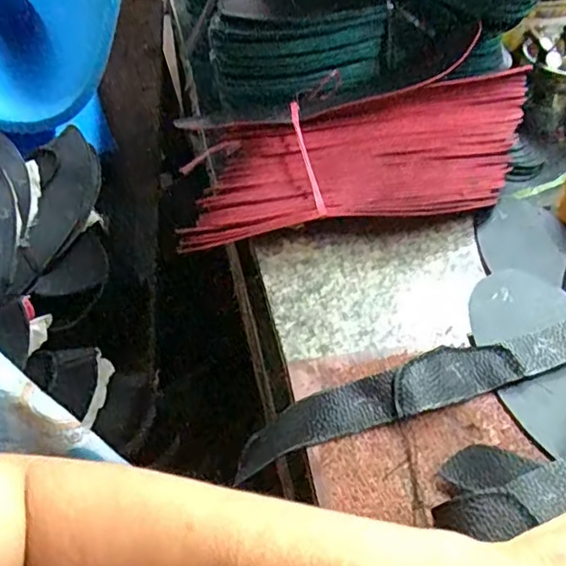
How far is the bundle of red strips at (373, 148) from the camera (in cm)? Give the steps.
Edge pixels: (179, 249), (527, 67)
Real size ≈ 31.3 cm
Apparent size = √((527 − 179)² + (249 − 67)²) = 393 px
Focal length ≈ 590 px
Distance from the camera = focal length × real size ÷ apparent size = 590 × 31.3 ÷ 393 = 47.0 cm
